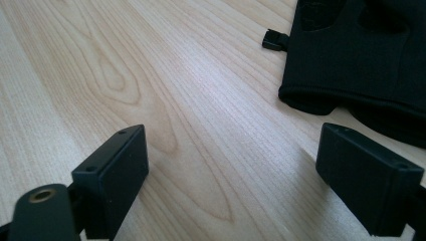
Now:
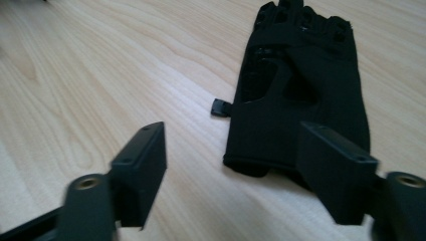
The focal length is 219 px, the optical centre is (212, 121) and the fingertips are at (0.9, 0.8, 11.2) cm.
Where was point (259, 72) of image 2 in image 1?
[323, 2]
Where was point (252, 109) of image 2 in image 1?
[317, 39]
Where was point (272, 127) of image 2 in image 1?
[345, 56]
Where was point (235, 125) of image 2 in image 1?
[294, 54]
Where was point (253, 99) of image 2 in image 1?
[317, 29]
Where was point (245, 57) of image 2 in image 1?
out of view
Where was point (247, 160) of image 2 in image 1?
[313, 89]
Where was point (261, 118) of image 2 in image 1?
[329, 47]
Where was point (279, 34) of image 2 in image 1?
out of view
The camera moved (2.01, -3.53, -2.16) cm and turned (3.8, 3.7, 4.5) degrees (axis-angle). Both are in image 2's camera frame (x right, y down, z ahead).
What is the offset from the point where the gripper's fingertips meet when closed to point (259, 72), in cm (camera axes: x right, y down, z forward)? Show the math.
In image 1: (323, 2)
Lens distortion: small
Corrected for the turn = (323, 2) rotated by (-3.8, -3.7, -4.5) degrees = (294, 16)
Shift in y = 16 - 72 = -56 px
Pixels from centre = 16 - 121 = -105 px
Depth = (focal length × move down - pixels from centre × move ahead) / shift = (219 × (-3.53) - (-105) × (-2.16)) / (-56) = (-773.07 - 226.8) / (-56) = -999.87 / (-56) = 17.9 cm
Right of the camera = (x - centre x) × depth / focal length = (259 - 212) × 17.9 / 219 = 3.8 cm
Down from the camera = (y - centre y) × depth / focal length = (72 - 121) × 17.9 / 219 = -4.0 cm
Offset = (right, down, depth) - fingertips = (3.8, -4.0, 17.9) - (0.9, 0.8, 11.2) = (2.9, -4.8, 6.7) cm
Would closing now pinch that exact spot? no
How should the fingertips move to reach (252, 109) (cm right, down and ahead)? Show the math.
In image 1: (317, 39)
Lens distortion: small
Corrected for the turn = (317, 39) rotated by (-3.8, -3.7, -4.5) degrees = (292, 50)
Shift in y = 50 - 109 = -59 px
Pixels from centre = 50 - 121 = -71 px
Depth = (focal length × move down - pixels from centre × move ahead) / shift = (219 × (-3.53) - (-71) × (-2.16)) / (-59) = (-773.07 - 153.36) / (-59) = -926.43 / (-59) = 15.7 cm
Right of the camera = (x - centre x) × depth / focal length = (252 - 212) × 15.7 / 219 = 2.9 cm
Down from the camera = (y - centre y) × depth / focal length = (109 - 121) × 15.7 / 219 = -0.9 cm
Offset = (right, down, depth) - fingertips = (2.9, -0.9, 15.7) - (0.9, 0.8, 11.2) = (2.0, -1.7, 4.5) cm
Would closing now pinch that exact spot? no
